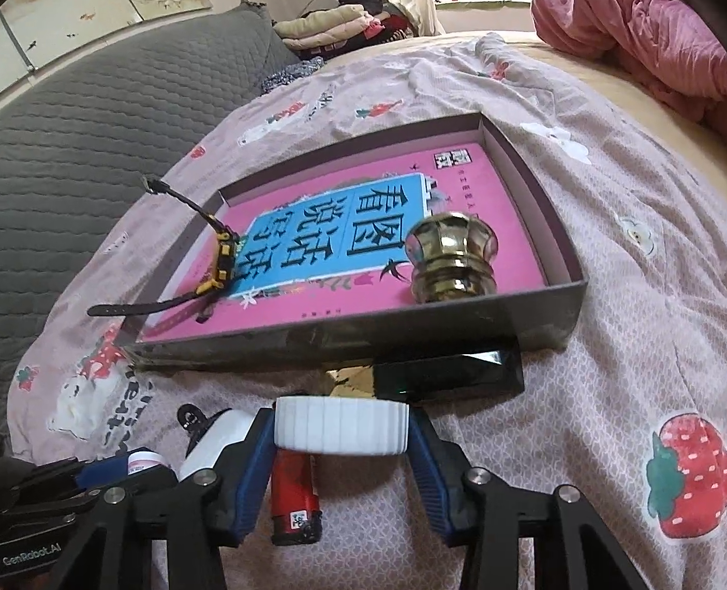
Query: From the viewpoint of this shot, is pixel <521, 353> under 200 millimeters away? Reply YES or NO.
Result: YES
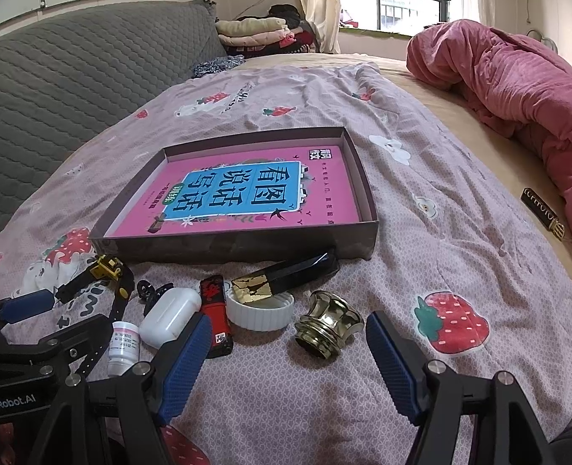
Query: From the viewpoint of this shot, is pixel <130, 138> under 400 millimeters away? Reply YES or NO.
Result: NO
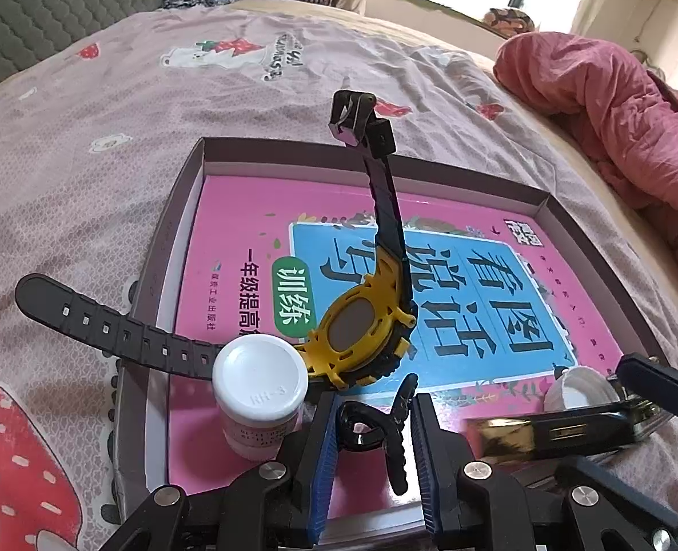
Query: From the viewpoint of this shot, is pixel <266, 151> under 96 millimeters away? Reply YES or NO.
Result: NO
